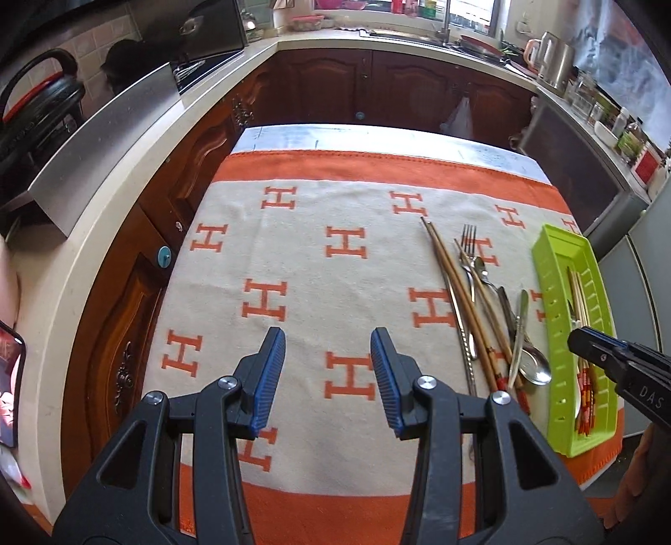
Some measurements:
Please estimate how far pixel column 394, row 362 lies from pixel column 444, row 377. (in centimetres) Leave out the unit.
17
Please estimate how far pixel column 231, row 174 lies from pixel column 226, row 257. (in centimetres) Leave out the unit.
16
Please estimate how far pixel column 360, row 426 lies from pixel column 490, row 373. (in centimetres) Leave out the unit.
14
the depth at pixel column 231, row 174 in centimetres? Leave out the unit.
37
Guess how far pixel column 394, row 362 is from the lens. (in centimetres) Leave out the unit.
9
